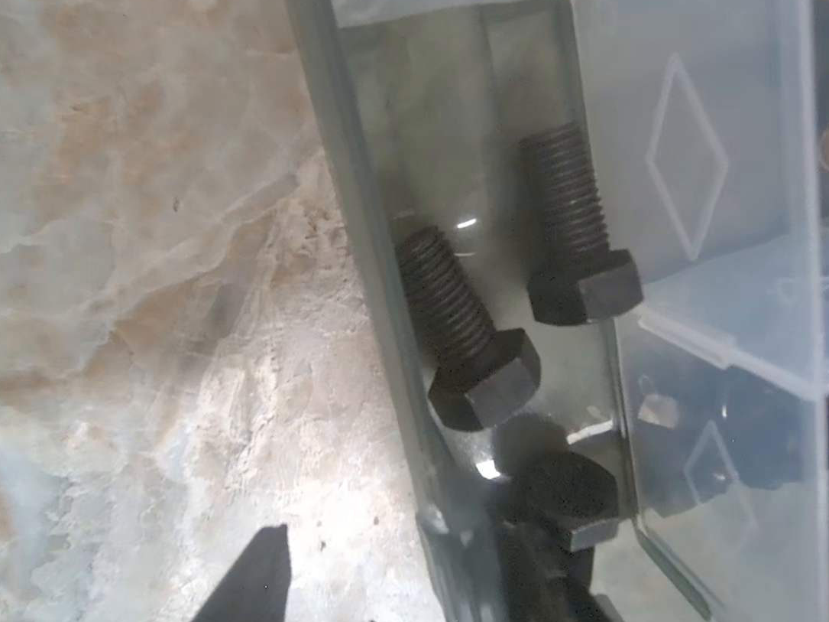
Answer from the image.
Figure out the three-component gripper-frame offset to the black hex bolt at (x=587, y=283). Reply in plain English.

The fingertips need to go 4 cm right, 3 cm up and 3 cm forward.

